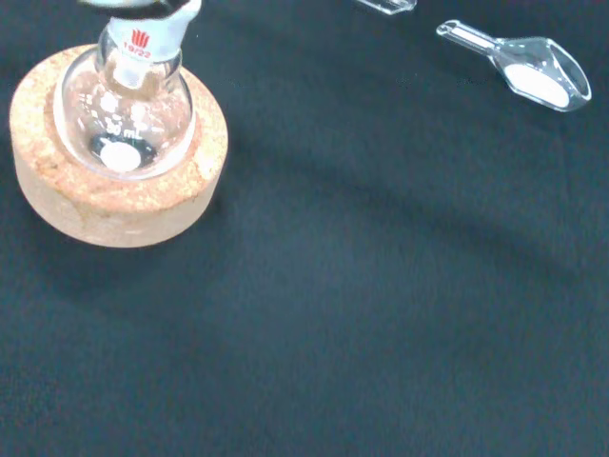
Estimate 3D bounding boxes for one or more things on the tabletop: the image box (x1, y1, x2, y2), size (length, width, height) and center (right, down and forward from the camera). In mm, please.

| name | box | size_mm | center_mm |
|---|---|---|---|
| clear glass piece | [53, 28, 195, 181] | [48, 33, 68] | [-66, -34, 213] |

